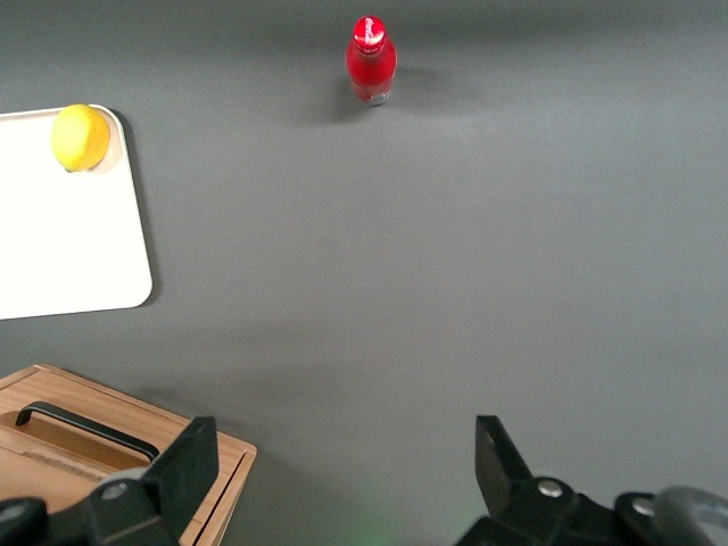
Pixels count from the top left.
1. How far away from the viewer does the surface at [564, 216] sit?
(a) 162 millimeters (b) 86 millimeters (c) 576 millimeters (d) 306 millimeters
(c) 576 millimeters
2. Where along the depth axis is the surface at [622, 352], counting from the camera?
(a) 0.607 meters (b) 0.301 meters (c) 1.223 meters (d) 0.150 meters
(a) 0.607 meters
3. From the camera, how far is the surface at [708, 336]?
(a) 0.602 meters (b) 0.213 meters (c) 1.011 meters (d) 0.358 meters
(a) 0.602 meters
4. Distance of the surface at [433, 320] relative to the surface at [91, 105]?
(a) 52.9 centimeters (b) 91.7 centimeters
(a) 52.9 centimeters
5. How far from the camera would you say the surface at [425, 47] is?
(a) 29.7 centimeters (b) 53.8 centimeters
(b) 53.8 centimeters
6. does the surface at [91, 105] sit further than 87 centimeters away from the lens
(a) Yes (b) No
(b) No
